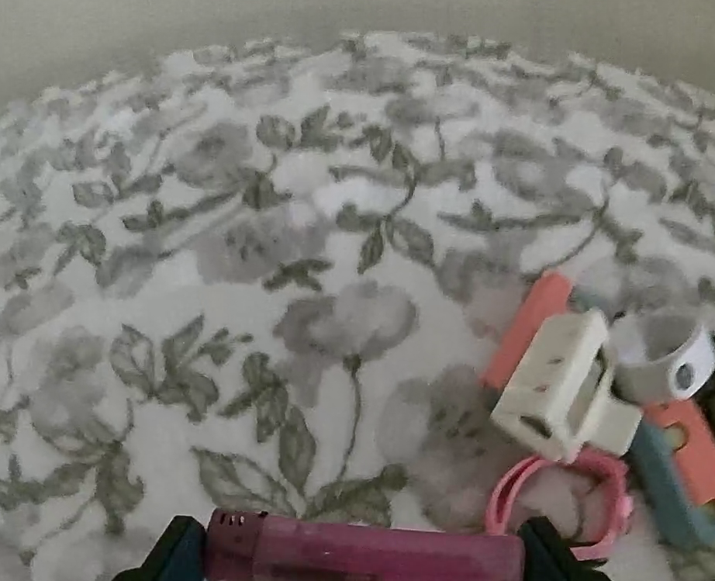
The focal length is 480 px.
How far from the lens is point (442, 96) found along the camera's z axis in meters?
0.341

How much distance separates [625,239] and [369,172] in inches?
6.19

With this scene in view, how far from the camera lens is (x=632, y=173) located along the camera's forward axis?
0.278m

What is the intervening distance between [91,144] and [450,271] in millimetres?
339

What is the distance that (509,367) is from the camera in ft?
0.620

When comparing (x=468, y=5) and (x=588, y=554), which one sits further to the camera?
(x=468, y=5)

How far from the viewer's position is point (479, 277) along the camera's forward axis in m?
0.239

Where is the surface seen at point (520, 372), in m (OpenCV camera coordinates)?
(0.063, 0.030, 0.175)

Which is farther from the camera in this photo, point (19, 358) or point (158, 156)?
point (158, 156)

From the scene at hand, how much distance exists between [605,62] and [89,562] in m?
0.541

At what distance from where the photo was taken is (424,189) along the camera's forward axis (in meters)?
0.277

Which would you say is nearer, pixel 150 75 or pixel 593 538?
pixel 593 538

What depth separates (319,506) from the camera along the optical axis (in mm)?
180

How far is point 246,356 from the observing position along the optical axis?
22.3cm

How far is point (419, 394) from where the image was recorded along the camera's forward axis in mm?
205

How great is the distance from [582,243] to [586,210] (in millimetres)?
28

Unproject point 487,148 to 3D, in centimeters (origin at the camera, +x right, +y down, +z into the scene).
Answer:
(8.4, -9.6, 29.8)
